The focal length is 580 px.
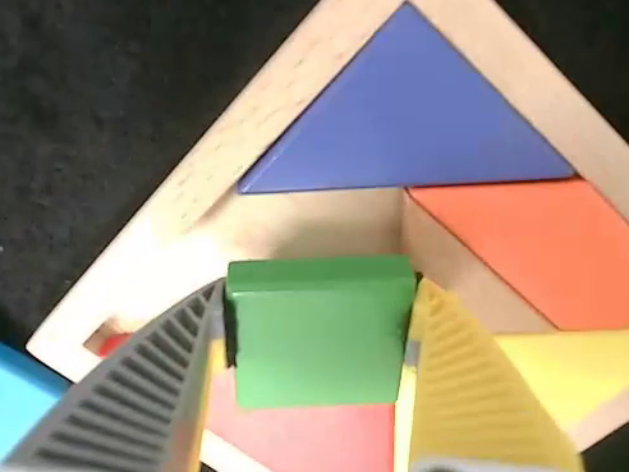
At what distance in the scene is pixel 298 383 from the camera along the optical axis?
0.124 metres

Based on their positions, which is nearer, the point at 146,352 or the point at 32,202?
the point at 146,352

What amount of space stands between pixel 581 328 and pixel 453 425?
5.8cm

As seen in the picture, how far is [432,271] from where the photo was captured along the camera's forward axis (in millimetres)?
127

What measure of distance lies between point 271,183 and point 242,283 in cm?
2.0

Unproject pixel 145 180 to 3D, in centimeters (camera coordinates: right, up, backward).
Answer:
(-3.6, 1.2, -12.1)

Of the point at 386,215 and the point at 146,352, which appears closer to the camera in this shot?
the point at 146,352

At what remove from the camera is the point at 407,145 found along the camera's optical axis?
11.1 centimetres

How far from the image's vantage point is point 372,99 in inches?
4.21

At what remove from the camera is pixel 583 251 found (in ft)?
0.400

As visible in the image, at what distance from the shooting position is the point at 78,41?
0.351ft

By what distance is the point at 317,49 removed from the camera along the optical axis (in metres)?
0.104

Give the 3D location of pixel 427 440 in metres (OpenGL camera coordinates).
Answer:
(0.016, -0.029, -0.084)

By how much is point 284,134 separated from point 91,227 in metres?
0.049

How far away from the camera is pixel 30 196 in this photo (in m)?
0.121

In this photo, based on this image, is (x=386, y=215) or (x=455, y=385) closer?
(x=455, y=385)

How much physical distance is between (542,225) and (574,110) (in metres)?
0.024

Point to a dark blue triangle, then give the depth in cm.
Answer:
(411, 100), 10.7 cm

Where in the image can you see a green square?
(321, 338)
